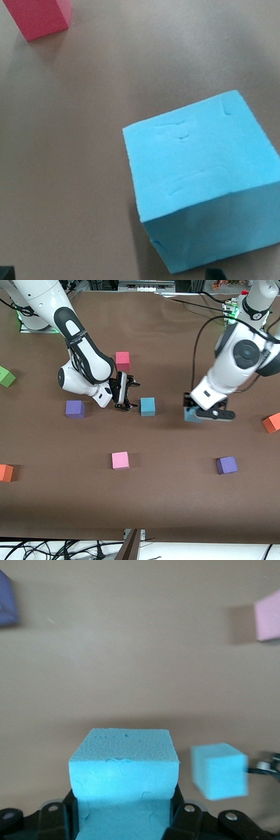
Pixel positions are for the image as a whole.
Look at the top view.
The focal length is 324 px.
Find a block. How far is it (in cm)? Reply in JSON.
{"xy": [204, 178], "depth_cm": 13.9}
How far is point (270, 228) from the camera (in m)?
0.157
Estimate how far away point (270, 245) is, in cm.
17.1
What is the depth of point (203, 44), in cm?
30.4
